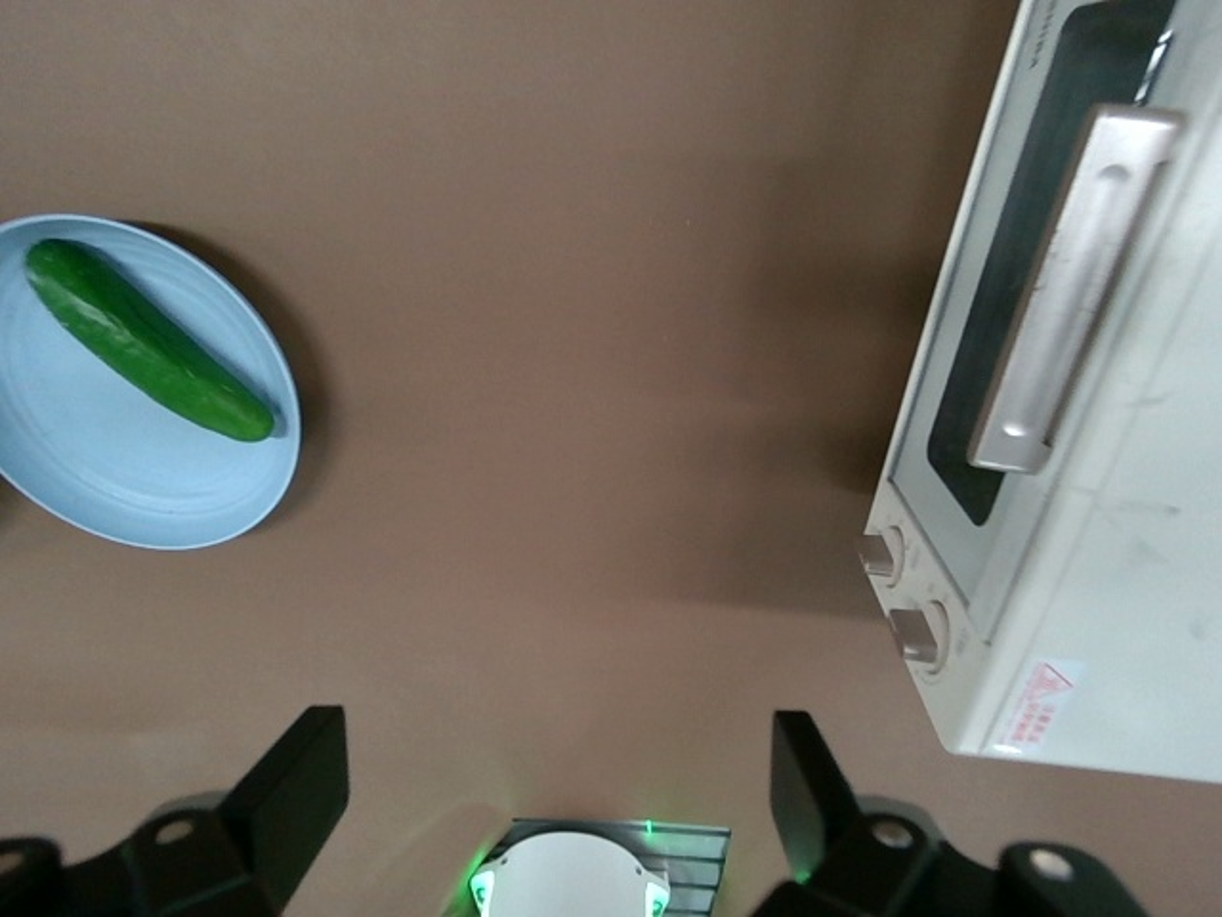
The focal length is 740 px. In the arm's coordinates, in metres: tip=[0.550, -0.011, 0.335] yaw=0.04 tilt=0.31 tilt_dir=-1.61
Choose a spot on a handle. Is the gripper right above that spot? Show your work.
Handle: at (1070, 287)
Where the gripper would land: (616, 314)
Error right in the image ~ 0.169 m
Error up in the image ~ 0.054 m
Image right, in the arm's axes = (cos(yaw), sin(yaw)) = (cos(0.04), sin(0.04)) = (0.999, 0.040)
Image up, in the arm's axes = (-sin(yaw), cos(yaw)) = (-0.040, 0.999)
Move = error right * image right + error up * image up = 0.169 * (0.999, 0.040) + 0.054 * (-0.040, 0.999) = (0.167, 0.061) m
Target = tip + move = (0.550, -0.011) + (0.167, 0.061) = (0.717, 0.050) m
Distance to move = sqrt(0.167**2 + 0.061**2) = 0.178 m
Lined up (within 0.02 m)? 0.178 >= 0.02, so no
